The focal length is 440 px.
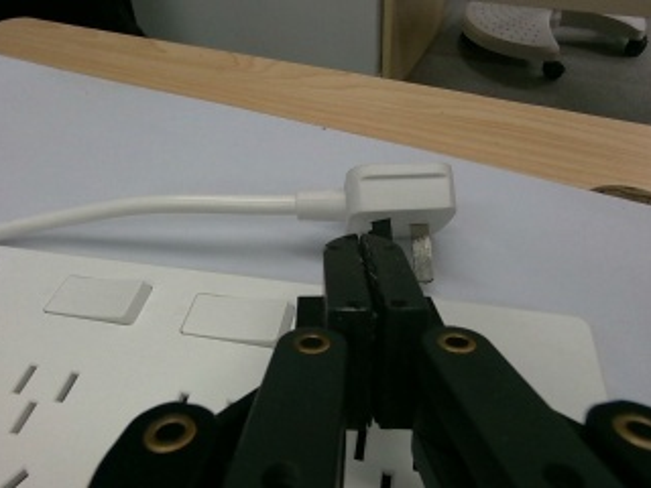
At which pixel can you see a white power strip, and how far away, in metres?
(94,336), 0.118 metres

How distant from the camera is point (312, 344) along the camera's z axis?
72 mm

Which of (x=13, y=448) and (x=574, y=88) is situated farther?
(x=574, y=88)

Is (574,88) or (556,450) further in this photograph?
(574,88)

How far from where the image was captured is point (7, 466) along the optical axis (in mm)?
97

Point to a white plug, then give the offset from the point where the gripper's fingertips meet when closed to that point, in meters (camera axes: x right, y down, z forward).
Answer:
[399, 192], offset (0.016, -0.025, 0.026)

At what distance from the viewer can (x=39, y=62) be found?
0.354m

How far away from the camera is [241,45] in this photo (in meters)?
1.452

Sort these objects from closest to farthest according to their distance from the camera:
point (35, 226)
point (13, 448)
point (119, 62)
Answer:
1. point (13, 448)
2. point (35, 226)
3. point (119, 62)

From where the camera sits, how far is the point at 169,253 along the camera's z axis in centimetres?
17.3

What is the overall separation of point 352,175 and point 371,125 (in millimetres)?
131

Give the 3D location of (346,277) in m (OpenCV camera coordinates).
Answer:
(0.004, 0.007, 0.089)

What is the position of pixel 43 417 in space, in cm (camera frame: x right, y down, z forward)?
(-6.7, 4.2, 10.4)

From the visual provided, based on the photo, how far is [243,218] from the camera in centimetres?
18.3

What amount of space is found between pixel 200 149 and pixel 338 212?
0.103m

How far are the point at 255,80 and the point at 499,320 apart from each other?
0.833 feet

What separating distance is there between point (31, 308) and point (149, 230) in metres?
0.062

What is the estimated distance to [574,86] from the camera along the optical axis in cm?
141.2

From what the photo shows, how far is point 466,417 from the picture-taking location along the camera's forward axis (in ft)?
0.185
